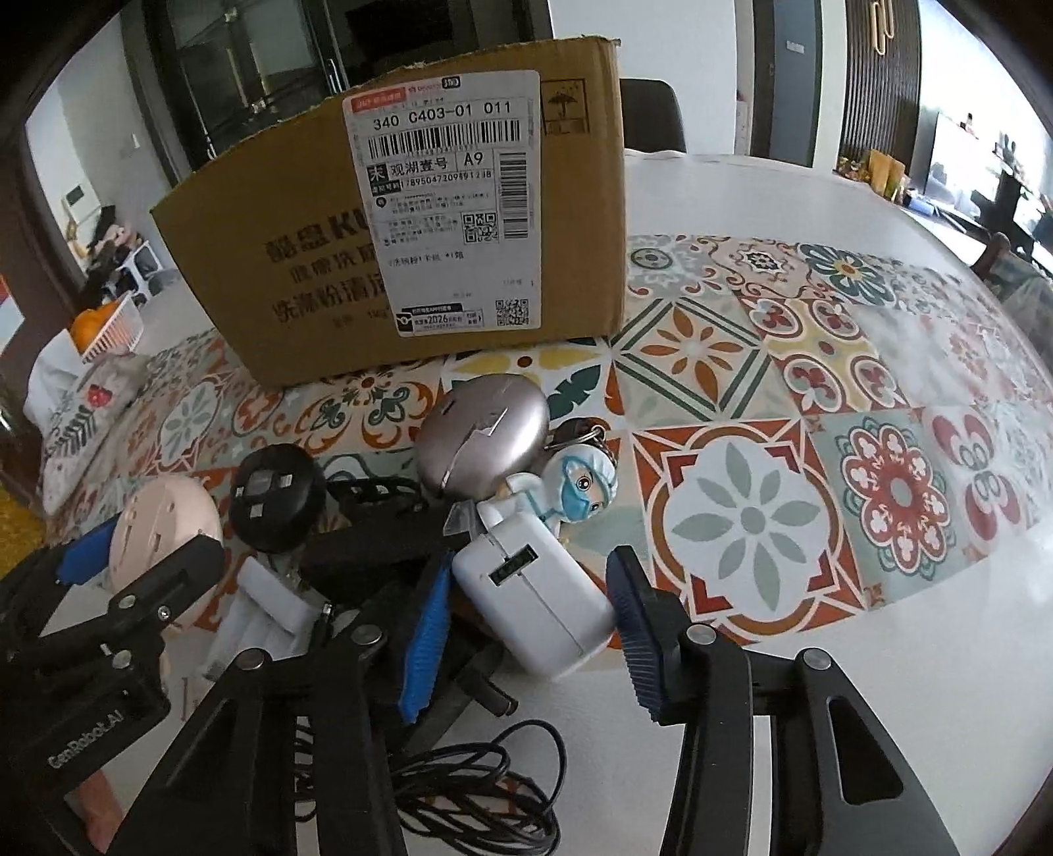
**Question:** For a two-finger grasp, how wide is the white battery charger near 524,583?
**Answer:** 2.9 cm

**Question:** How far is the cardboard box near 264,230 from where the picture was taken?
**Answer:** 13.6 cm

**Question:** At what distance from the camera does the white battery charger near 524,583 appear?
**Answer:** 10.2 cm

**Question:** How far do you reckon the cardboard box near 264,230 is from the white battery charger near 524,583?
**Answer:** 18.6 cm

